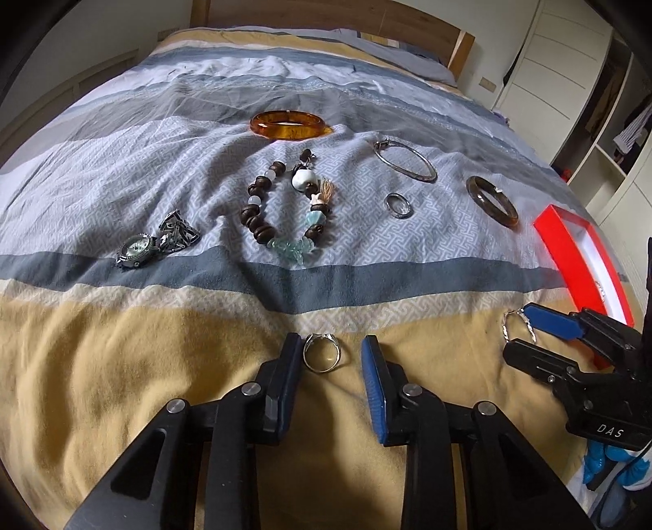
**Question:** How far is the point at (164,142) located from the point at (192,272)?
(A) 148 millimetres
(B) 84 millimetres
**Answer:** A

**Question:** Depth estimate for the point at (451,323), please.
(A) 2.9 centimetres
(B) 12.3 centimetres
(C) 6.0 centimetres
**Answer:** B

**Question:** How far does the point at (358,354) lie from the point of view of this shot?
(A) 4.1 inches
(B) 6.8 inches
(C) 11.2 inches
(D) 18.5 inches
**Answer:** A

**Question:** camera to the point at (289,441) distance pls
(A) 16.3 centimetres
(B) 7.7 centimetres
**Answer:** B

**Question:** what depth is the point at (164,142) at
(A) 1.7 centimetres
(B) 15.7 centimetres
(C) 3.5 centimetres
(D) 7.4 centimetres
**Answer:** B

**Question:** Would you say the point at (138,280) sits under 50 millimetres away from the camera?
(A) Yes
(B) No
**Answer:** B

